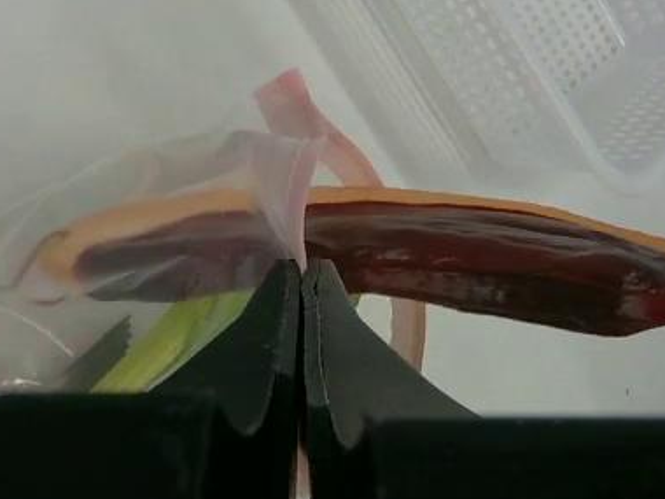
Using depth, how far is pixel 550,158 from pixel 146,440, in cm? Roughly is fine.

40cm.

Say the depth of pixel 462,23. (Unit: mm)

381mm.

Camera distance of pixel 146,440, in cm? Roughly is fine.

3cm.

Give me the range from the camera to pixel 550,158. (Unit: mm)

400mm.

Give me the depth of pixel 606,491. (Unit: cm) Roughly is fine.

3cm.

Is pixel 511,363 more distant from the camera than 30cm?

Yes.

